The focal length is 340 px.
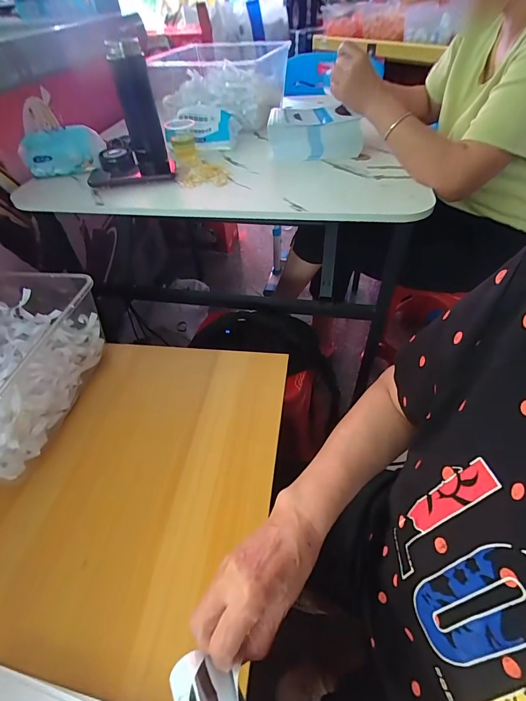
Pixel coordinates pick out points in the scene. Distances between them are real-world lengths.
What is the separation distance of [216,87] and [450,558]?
0.99 metres

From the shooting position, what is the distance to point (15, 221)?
0.72m

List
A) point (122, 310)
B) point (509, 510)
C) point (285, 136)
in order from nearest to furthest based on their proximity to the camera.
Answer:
point (509, 510), point (285, 136), point (122, 310)

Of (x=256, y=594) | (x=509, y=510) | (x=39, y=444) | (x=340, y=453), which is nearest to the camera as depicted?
(x=509, y=510)

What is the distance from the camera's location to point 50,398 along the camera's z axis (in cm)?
47.5

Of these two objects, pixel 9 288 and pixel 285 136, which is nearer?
pixel 9 288

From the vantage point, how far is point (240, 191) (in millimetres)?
664

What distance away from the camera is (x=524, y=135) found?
55.0 centimetres

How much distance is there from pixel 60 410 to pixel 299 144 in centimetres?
66.2

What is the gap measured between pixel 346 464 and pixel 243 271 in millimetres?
1438

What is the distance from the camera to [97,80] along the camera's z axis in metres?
0.66

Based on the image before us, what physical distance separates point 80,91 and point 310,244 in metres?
0.60

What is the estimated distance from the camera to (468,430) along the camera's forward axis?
23.1cm

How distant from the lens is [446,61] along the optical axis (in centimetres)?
83.5

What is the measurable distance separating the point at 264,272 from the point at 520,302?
5.201 ft

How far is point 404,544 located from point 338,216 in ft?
1.55

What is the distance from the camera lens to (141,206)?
616mm

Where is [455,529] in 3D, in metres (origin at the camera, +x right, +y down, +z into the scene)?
(0.127, 0.118, 0.227)

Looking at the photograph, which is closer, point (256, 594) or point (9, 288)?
point (256, 594)

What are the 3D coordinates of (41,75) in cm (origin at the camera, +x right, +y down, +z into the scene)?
(-45.4, -56.6, 70.7)

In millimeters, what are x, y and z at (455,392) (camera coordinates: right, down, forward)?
(140, 30, 251)

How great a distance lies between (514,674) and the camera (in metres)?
0.19

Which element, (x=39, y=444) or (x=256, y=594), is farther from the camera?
(x=39, y=444)
